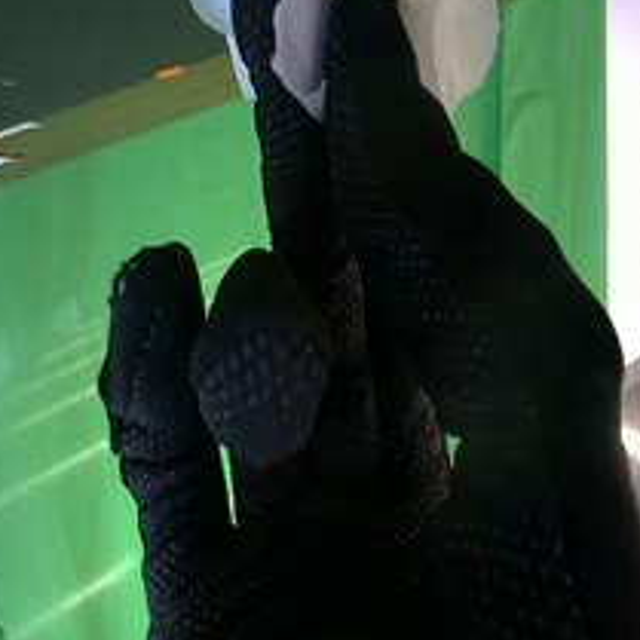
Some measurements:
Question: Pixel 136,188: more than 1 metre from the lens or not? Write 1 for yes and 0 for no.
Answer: 0

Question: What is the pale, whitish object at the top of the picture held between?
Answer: The black fingertips

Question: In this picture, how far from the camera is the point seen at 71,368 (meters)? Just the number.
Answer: 0.676

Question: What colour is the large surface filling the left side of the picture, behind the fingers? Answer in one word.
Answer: Green

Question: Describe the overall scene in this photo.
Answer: A black, dotted-textured hand or gripper with several fingers fills most of the view. Its longer fingers reach up to something pale and whitish at the top edge. Behind it is a bright green surface with shiny streaks, with a dark area at the upper left and a bright white area at the right edge.

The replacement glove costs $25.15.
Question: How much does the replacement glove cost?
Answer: The replacement glove costs $25.15.

